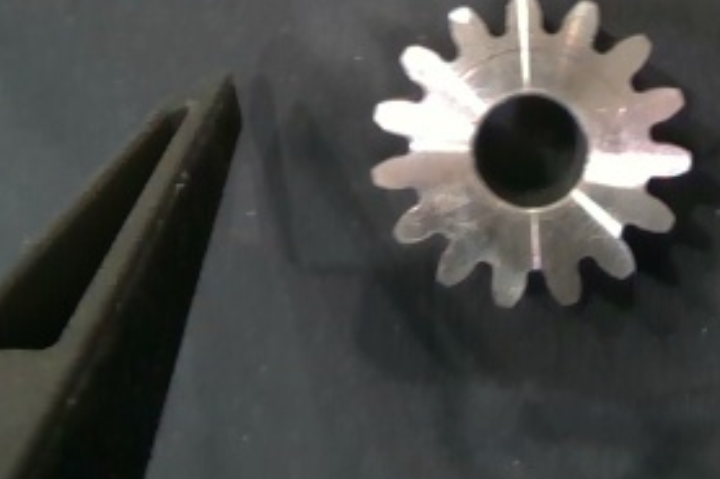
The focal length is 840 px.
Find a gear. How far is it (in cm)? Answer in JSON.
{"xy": [529, 164], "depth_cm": 13.1}
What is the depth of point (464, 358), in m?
0.140
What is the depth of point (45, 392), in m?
0.072
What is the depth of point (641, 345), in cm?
13.9
